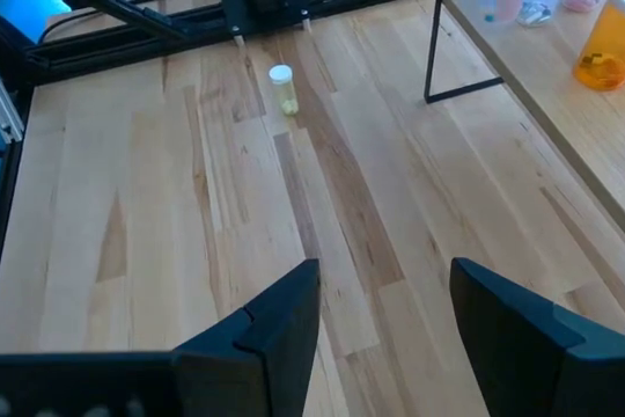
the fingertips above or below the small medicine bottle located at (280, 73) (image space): Below.
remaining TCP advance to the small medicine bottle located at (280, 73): 0.377 m.
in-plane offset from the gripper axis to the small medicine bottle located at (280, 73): 0.101 m left / 0.052 m up.
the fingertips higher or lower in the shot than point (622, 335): Higher.
